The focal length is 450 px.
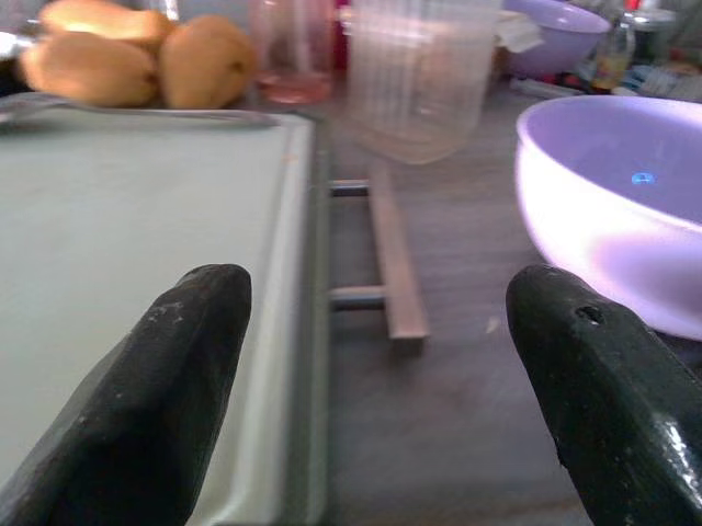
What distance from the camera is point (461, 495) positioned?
11.2cm

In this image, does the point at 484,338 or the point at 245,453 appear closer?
the point at 245,453

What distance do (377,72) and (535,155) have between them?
143mm

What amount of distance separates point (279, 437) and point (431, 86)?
0.722ft

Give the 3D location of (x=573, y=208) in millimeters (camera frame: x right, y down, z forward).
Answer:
(69, -17, 141)

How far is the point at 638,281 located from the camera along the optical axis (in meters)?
0.14

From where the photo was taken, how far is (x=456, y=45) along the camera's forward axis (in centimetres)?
25.0

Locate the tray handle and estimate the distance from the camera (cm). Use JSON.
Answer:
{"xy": [394, 269], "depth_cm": 16.8}

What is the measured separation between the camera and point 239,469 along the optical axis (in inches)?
3.72

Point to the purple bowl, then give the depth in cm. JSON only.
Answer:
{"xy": [624, 207], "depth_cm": 12.5}

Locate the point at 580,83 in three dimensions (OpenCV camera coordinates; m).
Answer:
(0.217, -0.173, 0.427)

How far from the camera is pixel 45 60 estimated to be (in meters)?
0.29

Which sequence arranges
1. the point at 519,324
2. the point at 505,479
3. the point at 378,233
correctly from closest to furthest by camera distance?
1. the point at 519,324
2. the point at 505,479
3. the point at 378,233

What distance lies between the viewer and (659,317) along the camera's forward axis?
0.464ft

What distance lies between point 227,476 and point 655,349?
8.2 cm

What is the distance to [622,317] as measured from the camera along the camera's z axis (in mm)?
69

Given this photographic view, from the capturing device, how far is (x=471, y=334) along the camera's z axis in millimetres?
158

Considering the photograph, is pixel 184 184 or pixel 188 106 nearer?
pixel 184 184
